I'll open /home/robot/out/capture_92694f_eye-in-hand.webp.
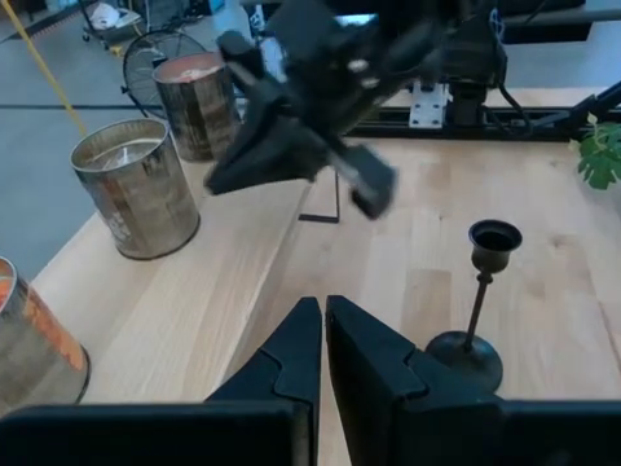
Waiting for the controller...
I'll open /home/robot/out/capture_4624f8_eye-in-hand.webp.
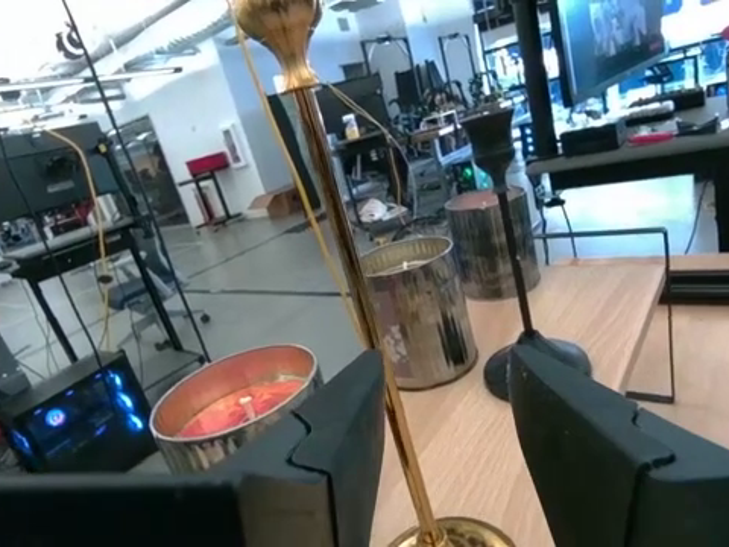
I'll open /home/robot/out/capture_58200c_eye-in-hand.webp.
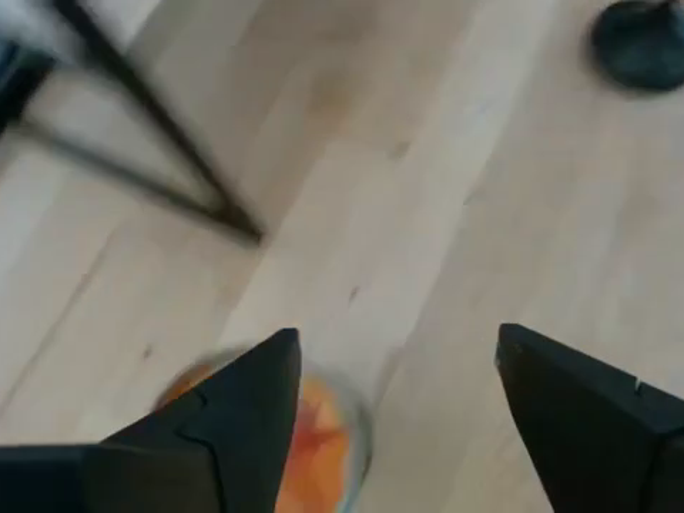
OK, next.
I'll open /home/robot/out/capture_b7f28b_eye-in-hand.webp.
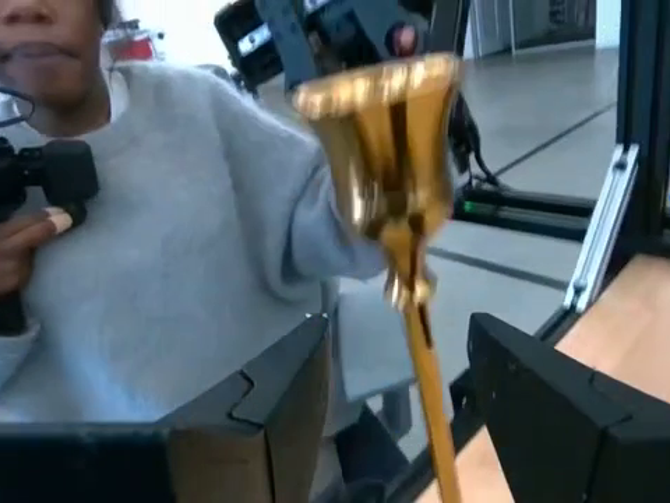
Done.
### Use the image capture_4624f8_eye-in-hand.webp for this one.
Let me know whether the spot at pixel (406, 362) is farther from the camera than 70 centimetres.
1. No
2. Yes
1

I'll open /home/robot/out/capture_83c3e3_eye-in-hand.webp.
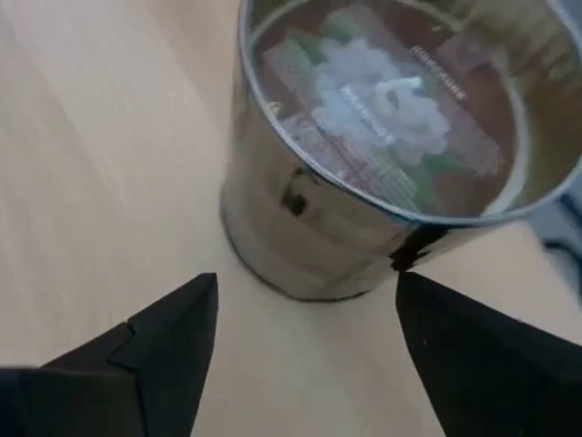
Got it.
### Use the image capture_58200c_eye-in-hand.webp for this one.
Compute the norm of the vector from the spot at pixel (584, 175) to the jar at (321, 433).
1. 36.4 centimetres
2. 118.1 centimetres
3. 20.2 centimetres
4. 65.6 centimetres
3

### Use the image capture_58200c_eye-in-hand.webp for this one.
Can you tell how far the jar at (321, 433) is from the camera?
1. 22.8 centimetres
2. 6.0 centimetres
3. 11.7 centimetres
1

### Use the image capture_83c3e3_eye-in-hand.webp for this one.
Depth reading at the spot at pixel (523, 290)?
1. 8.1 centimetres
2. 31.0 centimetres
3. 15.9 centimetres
3

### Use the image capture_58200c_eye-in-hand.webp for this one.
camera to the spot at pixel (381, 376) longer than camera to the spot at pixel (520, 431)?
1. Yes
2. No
1

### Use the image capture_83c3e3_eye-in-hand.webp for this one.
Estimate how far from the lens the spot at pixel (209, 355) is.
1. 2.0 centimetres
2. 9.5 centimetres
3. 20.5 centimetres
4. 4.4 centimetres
2

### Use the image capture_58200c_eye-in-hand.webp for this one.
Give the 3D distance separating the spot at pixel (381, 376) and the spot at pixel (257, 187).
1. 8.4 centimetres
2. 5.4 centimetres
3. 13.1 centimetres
3

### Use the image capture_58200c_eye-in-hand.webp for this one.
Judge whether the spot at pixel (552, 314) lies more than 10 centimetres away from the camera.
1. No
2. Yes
2

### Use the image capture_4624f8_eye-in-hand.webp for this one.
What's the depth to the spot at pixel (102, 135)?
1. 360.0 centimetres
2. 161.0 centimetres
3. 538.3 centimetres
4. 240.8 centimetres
4

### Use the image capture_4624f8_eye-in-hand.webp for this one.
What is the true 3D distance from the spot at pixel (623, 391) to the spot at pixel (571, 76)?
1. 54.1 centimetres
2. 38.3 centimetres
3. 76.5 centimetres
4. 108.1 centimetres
3

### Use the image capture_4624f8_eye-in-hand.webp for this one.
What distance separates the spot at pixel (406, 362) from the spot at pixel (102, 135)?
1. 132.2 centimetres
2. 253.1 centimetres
2

